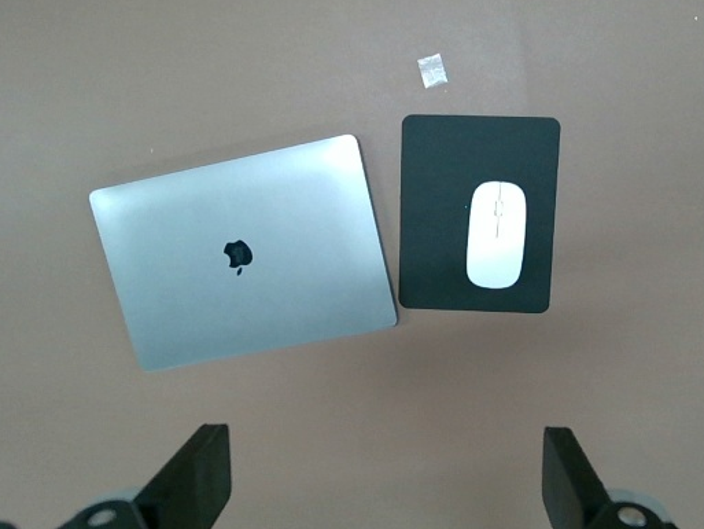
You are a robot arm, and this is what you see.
Ignoring sideways offset, the mouse is ahead of the fingertips along the gripper's pointing direction by 40cm.
The sideways correction needed to align the end effector with the mouse is 9cm to the right.
According to the wrist camera, the mouse sits relative to the claw's center line at 6cm up.
